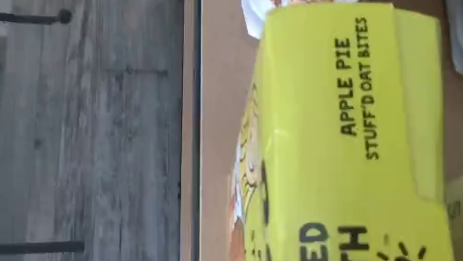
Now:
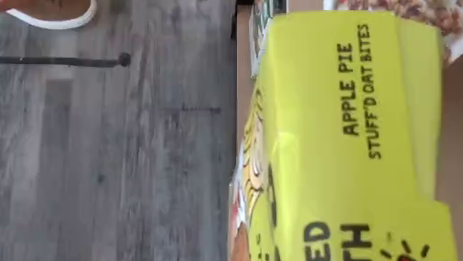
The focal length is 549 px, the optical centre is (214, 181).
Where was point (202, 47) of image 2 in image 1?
[149, 5]
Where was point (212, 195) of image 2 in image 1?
[158, 162]
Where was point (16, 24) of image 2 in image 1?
out of view
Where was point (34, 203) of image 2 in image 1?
out of view
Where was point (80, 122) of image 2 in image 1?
[15, 83]
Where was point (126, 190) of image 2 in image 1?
[66, 156]
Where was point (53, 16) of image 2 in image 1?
out of view
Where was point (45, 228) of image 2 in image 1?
out of view
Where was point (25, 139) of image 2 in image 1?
out of view
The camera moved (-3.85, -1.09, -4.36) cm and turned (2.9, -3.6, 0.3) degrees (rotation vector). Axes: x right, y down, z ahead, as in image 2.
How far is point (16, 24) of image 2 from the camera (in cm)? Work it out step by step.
Same point in image 1: out of view, so can't triangulate
Depth ≈ 122.9 cm
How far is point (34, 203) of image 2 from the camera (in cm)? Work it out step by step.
Same point in image 1: out of view, so can't triangulate
Depth ≈ 108.8 cm
